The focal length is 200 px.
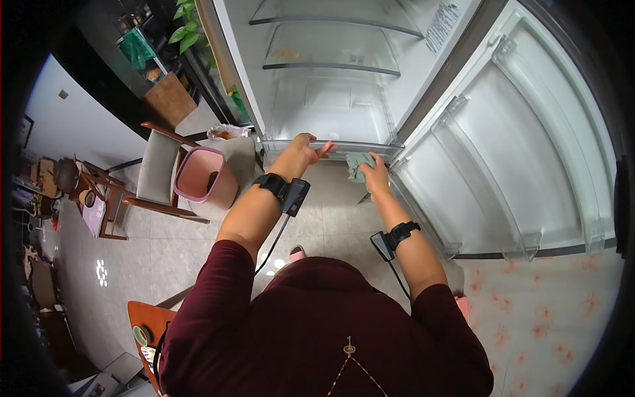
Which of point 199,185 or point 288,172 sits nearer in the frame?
point 288,172

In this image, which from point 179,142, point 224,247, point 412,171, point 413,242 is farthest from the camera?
point 179,142

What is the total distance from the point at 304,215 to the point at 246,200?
1096 mm

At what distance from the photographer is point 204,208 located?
1003 millimetres

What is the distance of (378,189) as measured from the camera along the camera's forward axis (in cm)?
45.8

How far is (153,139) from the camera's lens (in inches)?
27.87

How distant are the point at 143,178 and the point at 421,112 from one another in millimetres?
1131

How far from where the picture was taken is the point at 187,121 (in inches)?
62.57

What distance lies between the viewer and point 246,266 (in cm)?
29.4

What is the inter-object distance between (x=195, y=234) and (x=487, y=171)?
179.8cm

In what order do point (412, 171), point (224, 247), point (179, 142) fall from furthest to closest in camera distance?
point (179, 142) > point (412, 171) > point (224, 247)

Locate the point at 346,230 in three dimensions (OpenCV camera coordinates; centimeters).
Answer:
(18.7, 17.1, 147.6)

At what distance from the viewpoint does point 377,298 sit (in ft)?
1.108

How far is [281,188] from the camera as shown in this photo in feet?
1.257

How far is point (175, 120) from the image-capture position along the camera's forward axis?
1493mm

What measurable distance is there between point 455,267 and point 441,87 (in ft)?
5.355

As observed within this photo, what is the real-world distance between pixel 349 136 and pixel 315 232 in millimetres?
854

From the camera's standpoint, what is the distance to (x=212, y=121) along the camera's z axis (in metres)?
1.688

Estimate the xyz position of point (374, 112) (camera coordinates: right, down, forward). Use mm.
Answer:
(218, -383, 741)

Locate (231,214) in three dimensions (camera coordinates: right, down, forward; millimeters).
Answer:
(-162, 14, 340)

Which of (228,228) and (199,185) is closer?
(228,228)

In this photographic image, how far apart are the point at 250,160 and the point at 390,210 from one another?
859mm
